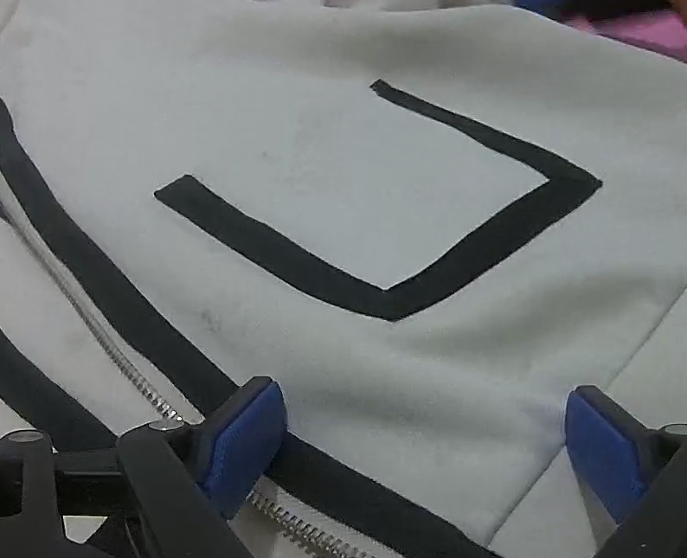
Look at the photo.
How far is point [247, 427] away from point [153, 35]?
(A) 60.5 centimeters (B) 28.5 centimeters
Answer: (B)
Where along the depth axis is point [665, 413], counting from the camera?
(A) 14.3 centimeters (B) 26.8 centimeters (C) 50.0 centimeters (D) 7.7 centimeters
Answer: (A)
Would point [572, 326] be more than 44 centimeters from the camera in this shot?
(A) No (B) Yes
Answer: (A)
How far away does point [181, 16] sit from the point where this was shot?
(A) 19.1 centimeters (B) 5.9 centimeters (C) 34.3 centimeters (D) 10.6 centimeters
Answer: (C)
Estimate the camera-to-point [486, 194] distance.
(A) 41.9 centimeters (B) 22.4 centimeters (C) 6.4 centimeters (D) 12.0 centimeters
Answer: (B)
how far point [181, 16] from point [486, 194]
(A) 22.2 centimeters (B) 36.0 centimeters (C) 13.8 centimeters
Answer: (A)
